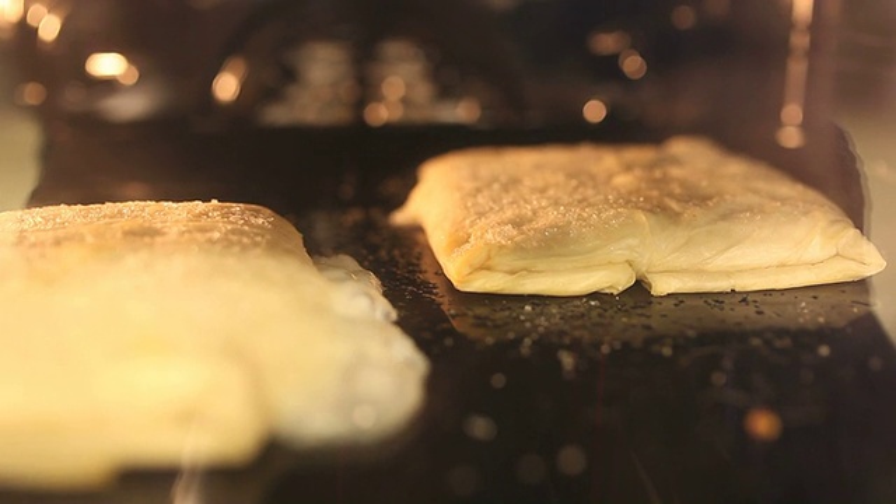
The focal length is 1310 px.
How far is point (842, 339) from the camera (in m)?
0.312
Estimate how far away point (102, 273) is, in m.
0.291
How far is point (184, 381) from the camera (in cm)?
27.6
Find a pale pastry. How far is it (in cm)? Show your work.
Position in the image: (630, 221)
Opposite edges: (399, 209), (874, 247)
Size in pixels = √((874 − 399)² + (247 − 209)²) = 477 px
Real size ≈ 12.5 cm
Distance from the camera = focal length × real size / size in pixels = 1310 × 12.5 / 477 = 34.3 cm
